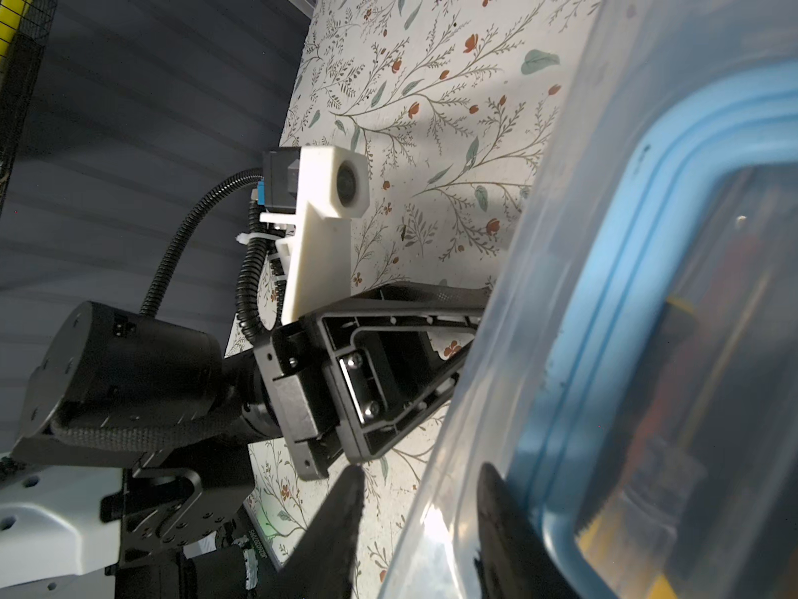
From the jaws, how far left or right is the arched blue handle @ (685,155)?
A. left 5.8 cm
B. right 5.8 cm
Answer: B
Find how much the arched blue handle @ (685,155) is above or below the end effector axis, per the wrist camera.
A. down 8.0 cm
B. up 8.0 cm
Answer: B
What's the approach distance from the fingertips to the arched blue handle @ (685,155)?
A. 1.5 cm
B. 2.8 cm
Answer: A
